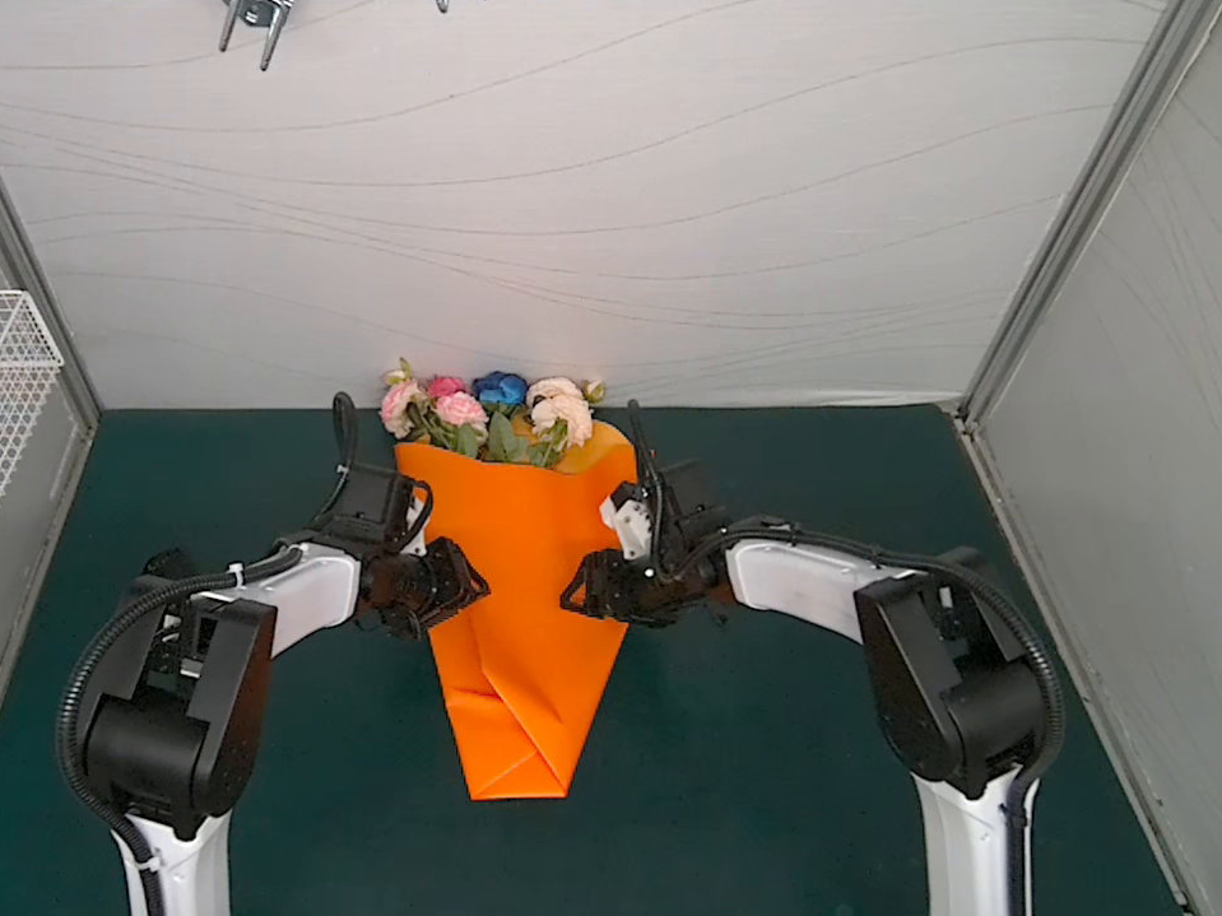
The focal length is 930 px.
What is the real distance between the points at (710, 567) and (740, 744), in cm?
25.3
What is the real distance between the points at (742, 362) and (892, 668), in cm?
71.2
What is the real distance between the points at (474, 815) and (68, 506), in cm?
64.1
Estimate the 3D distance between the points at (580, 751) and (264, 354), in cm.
65.0
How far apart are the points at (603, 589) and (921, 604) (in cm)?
35.7
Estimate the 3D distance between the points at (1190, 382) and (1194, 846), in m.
0.457
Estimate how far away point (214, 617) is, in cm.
58.1
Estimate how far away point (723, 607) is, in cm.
78.1
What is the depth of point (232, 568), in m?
0.595
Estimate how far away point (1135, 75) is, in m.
0.927
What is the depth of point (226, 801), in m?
0.544
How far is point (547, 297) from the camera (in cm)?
115.2
